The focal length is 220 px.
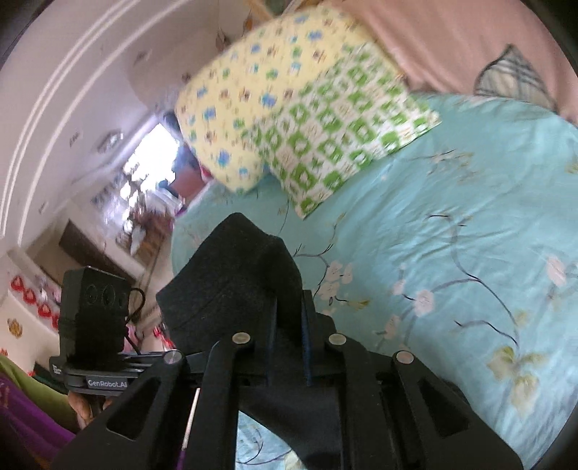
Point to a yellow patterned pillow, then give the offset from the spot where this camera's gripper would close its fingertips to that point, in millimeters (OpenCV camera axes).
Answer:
(246,105), offset (-91, -328, 288)

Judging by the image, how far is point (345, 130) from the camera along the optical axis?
0.35 m

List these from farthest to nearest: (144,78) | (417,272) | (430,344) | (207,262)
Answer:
1. (144,78)
2. (417,272)
3. (430,344)
4. (207,262)

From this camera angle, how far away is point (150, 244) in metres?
3.67

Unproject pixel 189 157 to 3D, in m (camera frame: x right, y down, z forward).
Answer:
(-1.165, -0.963, 2.332)

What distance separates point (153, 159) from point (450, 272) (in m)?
4.60

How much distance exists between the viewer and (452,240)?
0.20 m

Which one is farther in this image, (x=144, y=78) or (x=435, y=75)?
(x=144, y=78)

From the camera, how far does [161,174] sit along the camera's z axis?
369.6 centimetres

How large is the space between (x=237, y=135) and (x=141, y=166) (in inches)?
170.83

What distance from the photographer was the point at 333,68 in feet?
1.13

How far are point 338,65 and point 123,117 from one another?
4187mm

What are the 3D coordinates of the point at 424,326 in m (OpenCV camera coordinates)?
(0.136, 0.087, 0.177)

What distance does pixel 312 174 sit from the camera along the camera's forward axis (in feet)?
1.26

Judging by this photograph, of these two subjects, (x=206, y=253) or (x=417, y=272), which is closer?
(x=206, y=253)

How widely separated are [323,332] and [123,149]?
4888mm

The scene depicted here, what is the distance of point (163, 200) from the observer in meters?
3.73

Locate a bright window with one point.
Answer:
(145, 174)

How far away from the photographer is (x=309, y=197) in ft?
1.32
